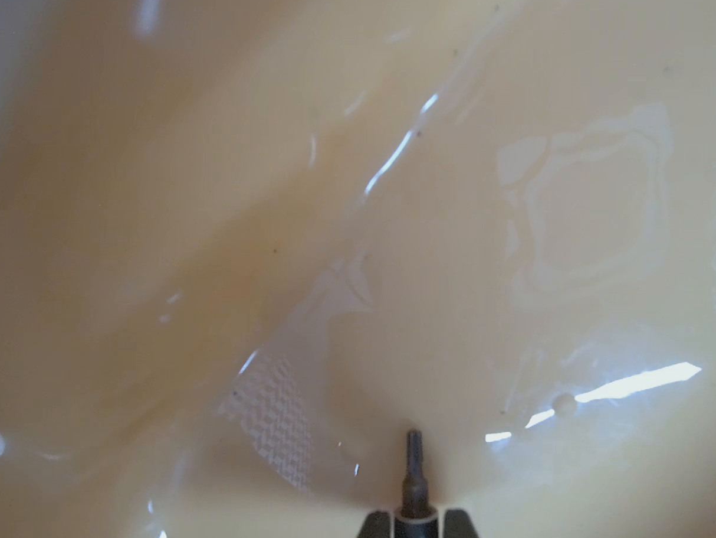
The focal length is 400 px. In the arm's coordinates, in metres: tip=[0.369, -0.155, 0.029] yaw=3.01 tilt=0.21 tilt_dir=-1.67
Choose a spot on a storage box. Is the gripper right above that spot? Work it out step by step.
Storage box: pixel (348, 224)
Going straight down, the gripper lands at: (381, 477)
Offset right in the image ≈ -0.006 m
Offset up in the image ≈ 0.064 m
Image right, in the arm's axes = (cos(yaw), sin(yaw)) = (cos(3.01), sin(3.01)) = (-0.991, 0.131)
Image up, in the arm's axes = (-sin(yaw), cos(yaw)) = (-0.131, -0.991)
Move = offset right * image right + offset up * image up = -0.006 * (-0.991, 0.131) + 0.064 * (-0.131, -0.991) = (-0.002, -0.064) m
Target = tip + move = (0.369, -0.155) + (-0.002, -0.064) = (0.367, -0.219) m
Length of the move = sqrt((-0.002)^2 + (-0.064)^2) = 0.064 m
Lined up (within 0.02 m)? 0.064 >= 0.02, so no
